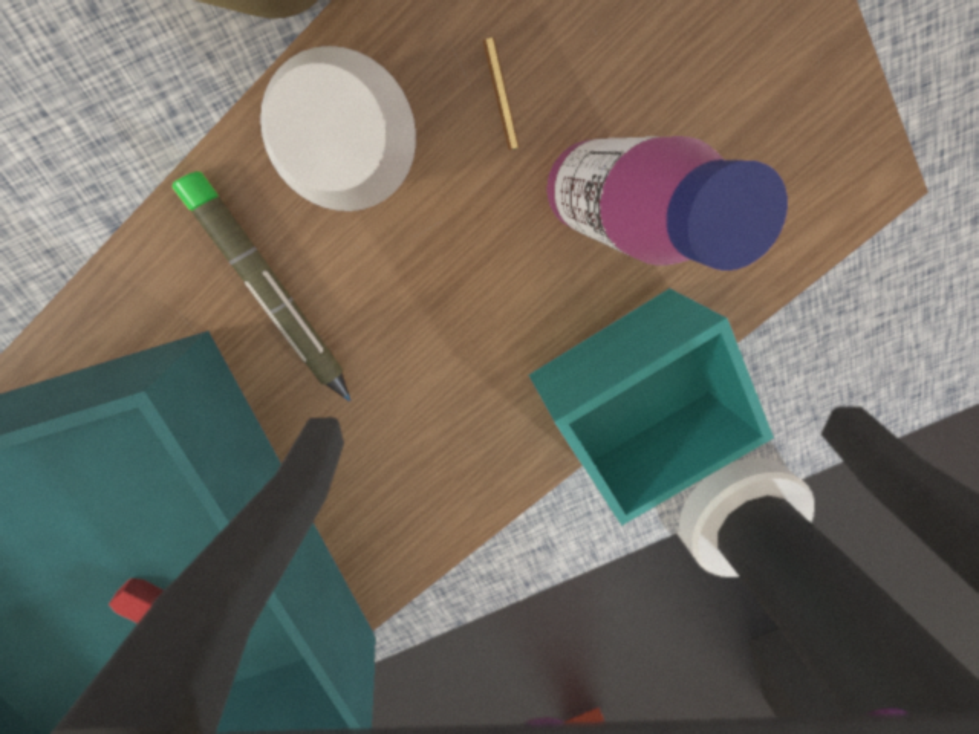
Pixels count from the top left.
- point (x=647, y=260) ahead of fingertips along the gripper's axis (cm): 8.4
- finger-to-driver bit seen at (x=500, y=92) gap (cm): 18.0
- left or right from the jaws to the bin seen at (x=658, y=412): right
- the bottle seen at (x=338, y=129) fingertip range (cm): 9.8
- the bin seen at (x=149, y=529) left-right relation to gripper: left
